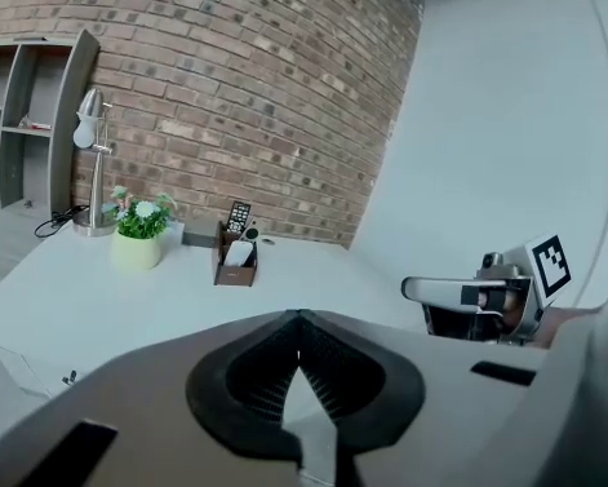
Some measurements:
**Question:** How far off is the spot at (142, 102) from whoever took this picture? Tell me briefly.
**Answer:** About 43.5 cm.

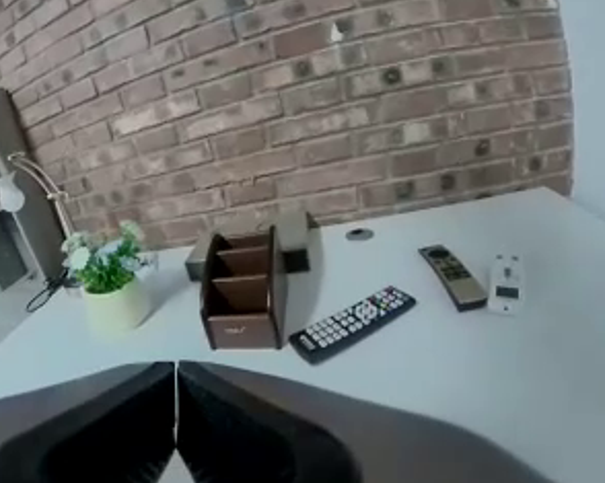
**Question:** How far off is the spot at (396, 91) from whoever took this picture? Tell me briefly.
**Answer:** About 63.7 cm.

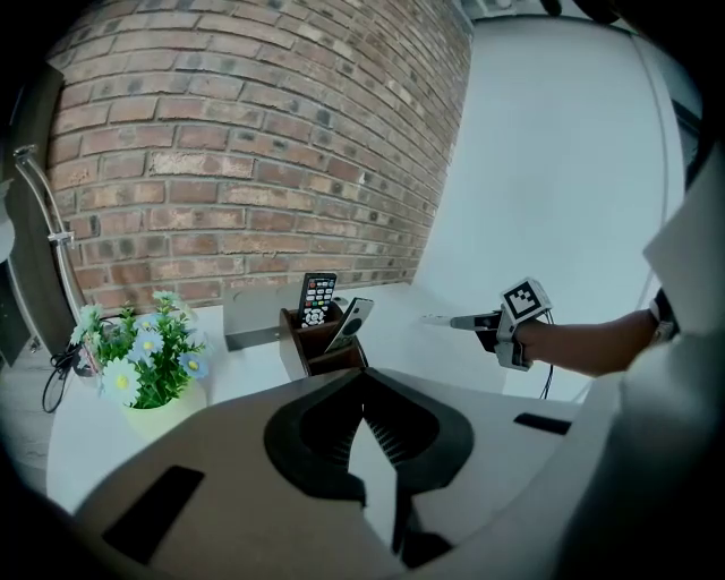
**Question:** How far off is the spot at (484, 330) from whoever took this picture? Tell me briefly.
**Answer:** About 29.8 cm.

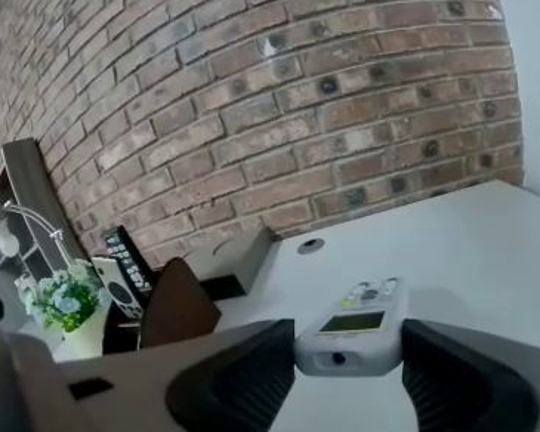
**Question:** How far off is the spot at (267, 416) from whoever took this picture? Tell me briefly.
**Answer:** About 7.0 cm.

